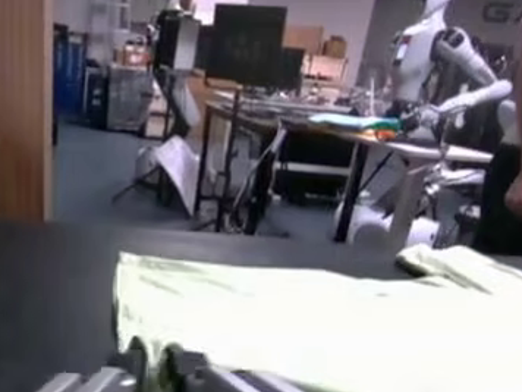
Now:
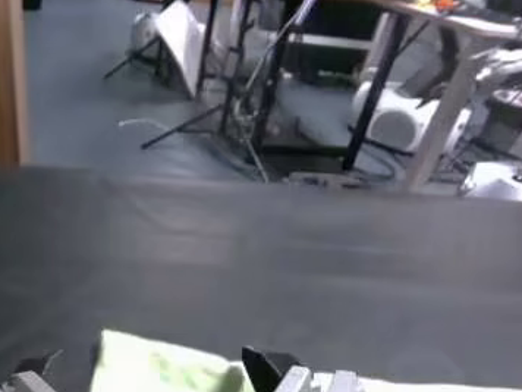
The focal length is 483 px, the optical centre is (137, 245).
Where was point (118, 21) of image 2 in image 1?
[124, 154]
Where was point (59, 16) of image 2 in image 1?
[73, 151]
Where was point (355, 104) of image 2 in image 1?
[335, 219]
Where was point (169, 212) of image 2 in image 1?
[146, 245]
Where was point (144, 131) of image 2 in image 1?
hidden
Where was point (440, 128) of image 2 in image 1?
[400, 230]
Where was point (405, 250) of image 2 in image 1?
[294, 266]
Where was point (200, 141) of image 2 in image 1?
hidden
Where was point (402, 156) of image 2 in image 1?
hidden
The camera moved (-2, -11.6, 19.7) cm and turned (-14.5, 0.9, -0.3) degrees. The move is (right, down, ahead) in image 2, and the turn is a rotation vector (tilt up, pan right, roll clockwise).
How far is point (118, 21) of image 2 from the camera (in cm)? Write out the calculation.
Same point in image 1: (124, 154)
Lens distortion: small
Without the rotation = (124, 154) rotated by (14.5, -0.9, 0.3) degrees = (116, 18)
Disparity in y = 18 - 21 = -3 px, too small to triangulate
Estimated depth ≈ 437.7 cm
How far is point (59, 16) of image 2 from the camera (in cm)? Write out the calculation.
Same point in image 1: (73, 151)
Lens distortion: small
Without the rotation = (73, 151) rotated by (14.5, -0.9, 0.3) degrees = (60, 14)
Disparity in y = 14 - 16 = -2 px, too small to triangulate
Estimated depth ≈ 425.7 cm
